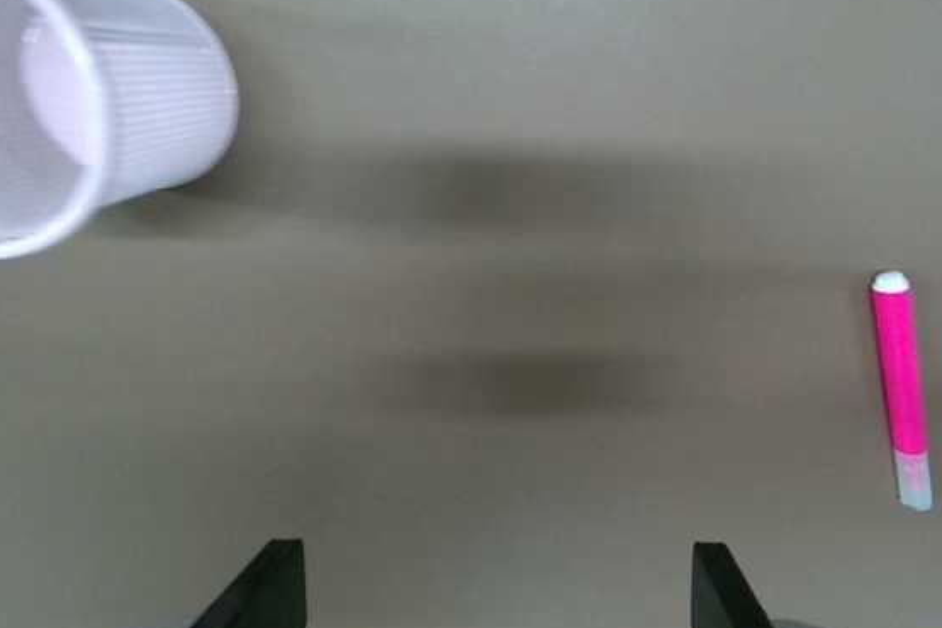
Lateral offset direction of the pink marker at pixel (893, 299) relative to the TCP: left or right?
right
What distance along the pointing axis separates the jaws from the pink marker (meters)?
0.140 meters
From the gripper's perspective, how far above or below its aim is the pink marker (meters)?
0.054 meters up
